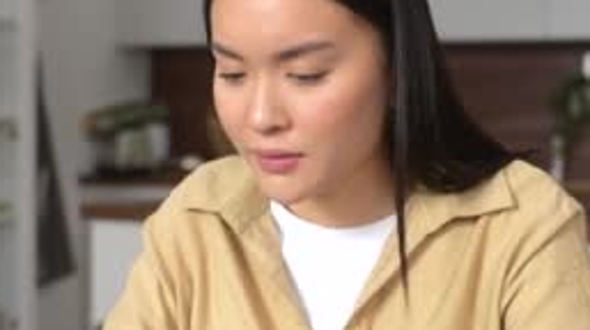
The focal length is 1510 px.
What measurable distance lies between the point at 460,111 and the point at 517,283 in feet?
0.51

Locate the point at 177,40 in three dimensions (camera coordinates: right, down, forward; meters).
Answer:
(-0.44, -0.47, 5.75)

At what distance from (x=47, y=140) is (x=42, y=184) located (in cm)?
16

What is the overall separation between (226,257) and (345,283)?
110mm

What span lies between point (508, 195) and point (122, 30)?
472 centimetres

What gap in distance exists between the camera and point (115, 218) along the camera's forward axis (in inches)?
127

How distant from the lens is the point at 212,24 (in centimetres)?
116

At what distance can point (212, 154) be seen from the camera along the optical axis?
19.2 feet

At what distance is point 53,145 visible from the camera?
18.6 feet

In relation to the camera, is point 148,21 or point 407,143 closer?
point 407,143

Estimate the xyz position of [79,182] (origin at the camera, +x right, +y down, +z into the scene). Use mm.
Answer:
(-820, 65, 5734)

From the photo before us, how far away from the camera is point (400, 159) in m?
1.24

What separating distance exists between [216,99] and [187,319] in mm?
305

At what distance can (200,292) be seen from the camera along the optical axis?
1.36 m

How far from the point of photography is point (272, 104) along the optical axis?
1.12m

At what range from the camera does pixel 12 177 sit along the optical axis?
16.8ft

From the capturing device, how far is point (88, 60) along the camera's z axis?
5.79 meters

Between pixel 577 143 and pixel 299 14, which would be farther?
pixel 577 143

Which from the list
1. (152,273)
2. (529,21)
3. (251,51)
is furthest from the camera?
(529,21)

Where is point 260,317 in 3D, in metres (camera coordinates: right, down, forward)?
(-0.03, 0.13, 1.32)

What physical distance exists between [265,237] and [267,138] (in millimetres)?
212

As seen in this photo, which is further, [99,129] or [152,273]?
[99,129]

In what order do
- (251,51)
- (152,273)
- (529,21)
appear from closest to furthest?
(251,51), (152,273), (529,21)
